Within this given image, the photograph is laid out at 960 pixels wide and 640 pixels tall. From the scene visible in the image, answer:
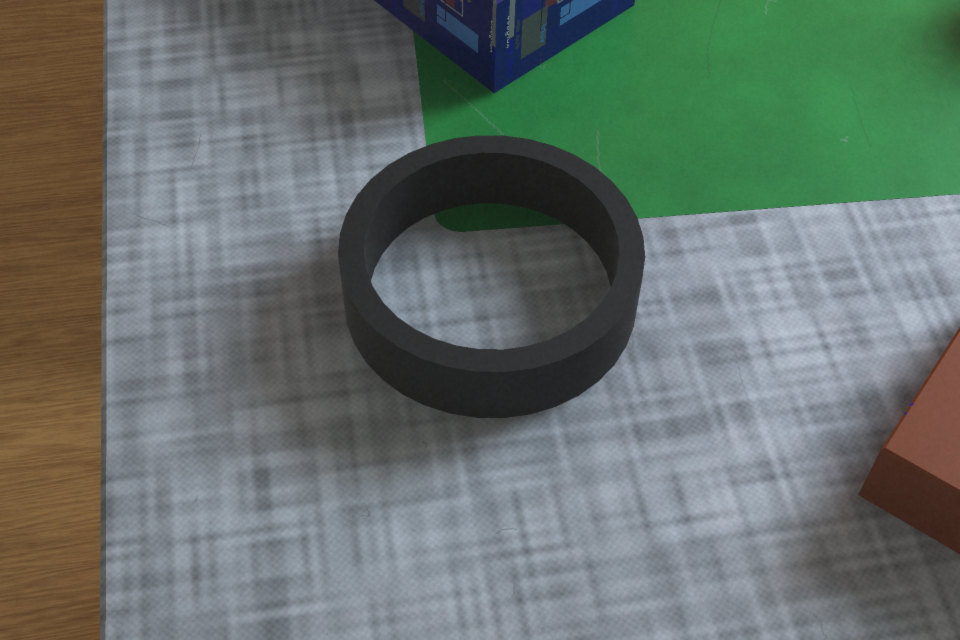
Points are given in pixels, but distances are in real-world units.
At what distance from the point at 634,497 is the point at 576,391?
37 millimetres

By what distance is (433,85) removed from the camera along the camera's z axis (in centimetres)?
46.0

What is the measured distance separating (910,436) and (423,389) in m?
0.134

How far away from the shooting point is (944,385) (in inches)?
13.95

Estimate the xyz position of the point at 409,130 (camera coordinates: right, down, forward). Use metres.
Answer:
(-0.024, -0.065, 0.447)

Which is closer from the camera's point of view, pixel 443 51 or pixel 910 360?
pixel 910 360

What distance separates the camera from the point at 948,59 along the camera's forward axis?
1.544 feet

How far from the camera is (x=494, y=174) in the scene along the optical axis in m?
0.416

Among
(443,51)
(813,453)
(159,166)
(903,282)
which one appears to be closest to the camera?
(813,453)

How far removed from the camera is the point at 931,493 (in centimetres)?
34.2

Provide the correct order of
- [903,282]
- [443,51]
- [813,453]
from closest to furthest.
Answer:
[813,453]
[903,282]
[443,51]

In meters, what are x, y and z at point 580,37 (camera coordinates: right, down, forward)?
(0.037, -0.103, 0.473)

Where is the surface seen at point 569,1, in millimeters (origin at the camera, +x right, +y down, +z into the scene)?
(31, -112, 454)

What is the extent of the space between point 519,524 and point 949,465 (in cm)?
11.5

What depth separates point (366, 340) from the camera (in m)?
0.377

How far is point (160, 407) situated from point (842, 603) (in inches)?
7.85

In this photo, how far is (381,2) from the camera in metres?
0.482

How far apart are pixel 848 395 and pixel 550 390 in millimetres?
90

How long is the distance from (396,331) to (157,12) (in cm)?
19.2

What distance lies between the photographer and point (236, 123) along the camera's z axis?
1.470ft

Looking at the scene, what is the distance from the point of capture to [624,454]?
371 mm

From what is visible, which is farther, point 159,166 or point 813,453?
point 159,166
